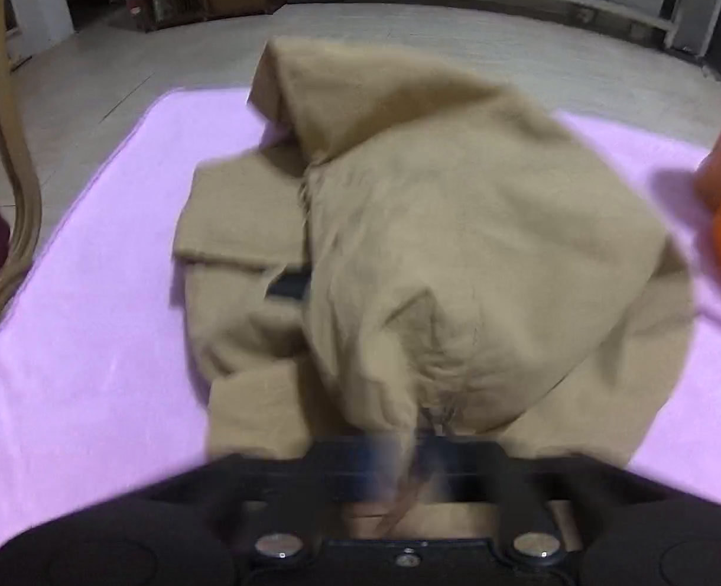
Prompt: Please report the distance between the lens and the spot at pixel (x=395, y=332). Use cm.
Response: About 15.3 centimetres.

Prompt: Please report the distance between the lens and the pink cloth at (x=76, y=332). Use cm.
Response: About 26.8 centimetres.

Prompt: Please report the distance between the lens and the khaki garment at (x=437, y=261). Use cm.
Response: About 16.4 centimetres.

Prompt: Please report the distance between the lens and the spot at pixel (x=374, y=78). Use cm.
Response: About 26.2 centimetres.

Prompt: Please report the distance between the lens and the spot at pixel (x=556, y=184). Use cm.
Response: About 19.7 centimetres.

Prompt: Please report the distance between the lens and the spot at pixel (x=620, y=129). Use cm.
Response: About 38.2 centimetres.

